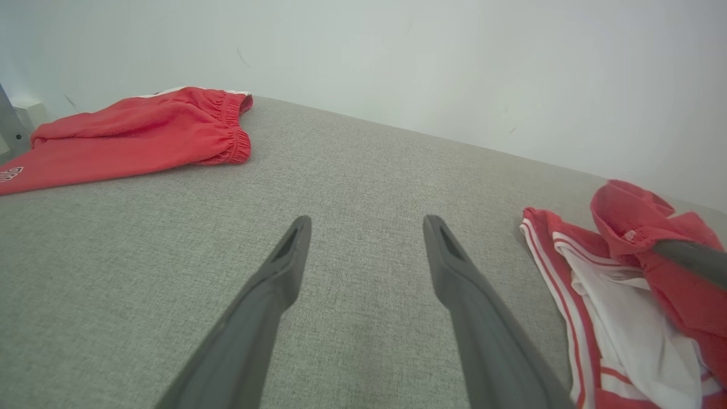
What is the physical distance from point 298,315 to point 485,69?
21.83 inches

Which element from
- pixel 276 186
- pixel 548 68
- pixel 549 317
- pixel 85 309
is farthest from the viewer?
pixel 548 68

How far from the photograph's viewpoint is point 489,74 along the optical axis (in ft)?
1.70

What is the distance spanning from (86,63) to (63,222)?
2.176 ft

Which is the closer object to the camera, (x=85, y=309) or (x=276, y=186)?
(x=85, y=309)

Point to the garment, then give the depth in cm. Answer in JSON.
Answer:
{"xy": [624, 283], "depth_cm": 19.9}

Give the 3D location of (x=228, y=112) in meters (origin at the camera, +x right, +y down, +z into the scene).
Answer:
(-0.152, -0.118, 0.307)

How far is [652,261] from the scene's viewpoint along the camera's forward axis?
0.562 feet

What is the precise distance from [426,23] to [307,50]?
226 millimetres

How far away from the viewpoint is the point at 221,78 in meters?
0.57

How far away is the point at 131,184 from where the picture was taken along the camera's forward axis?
8.72 inches

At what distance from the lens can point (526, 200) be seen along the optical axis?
30.1 cm

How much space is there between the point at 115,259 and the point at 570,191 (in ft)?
1.53

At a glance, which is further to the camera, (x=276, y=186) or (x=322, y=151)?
(x=322, y=151)

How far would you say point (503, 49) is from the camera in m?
0.49

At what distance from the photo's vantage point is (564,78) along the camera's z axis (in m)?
0.51

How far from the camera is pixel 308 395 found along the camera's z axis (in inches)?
5.54

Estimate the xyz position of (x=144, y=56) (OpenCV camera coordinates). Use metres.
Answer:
(-0.463, -0.342, 0.560)
